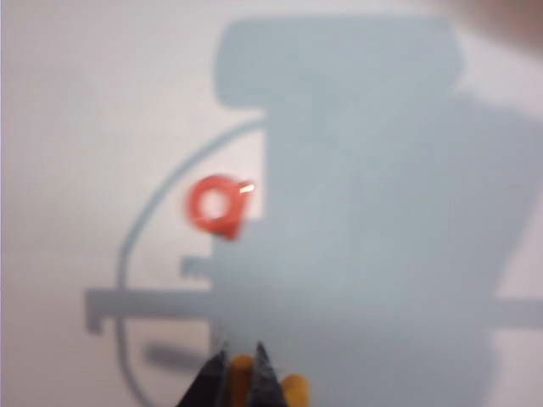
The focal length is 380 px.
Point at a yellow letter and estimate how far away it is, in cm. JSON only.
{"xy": [242, 373], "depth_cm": 9.8}
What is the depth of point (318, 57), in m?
0.133
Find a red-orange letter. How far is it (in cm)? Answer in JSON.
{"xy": [219, 206], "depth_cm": 14.3}
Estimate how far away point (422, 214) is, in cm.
14.1
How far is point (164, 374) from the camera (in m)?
0.158
